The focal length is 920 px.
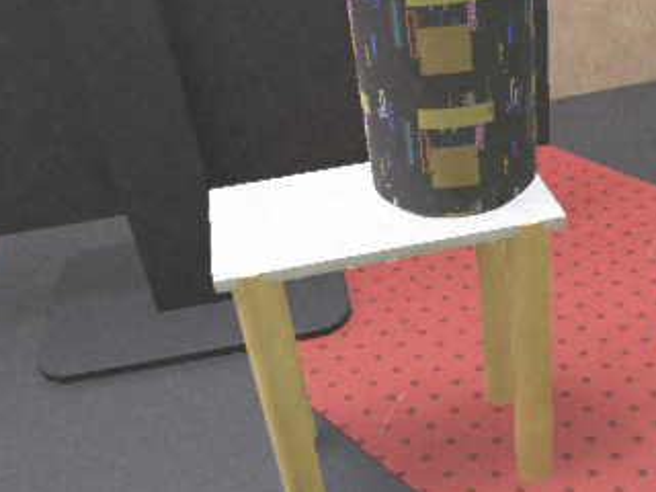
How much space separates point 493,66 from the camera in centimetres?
38.7

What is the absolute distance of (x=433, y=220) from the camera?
0.43 metres

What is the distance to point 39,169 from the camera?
2.156ft

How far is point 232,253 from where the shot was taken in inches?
16.88

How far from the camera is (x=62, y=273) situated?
0.76 m
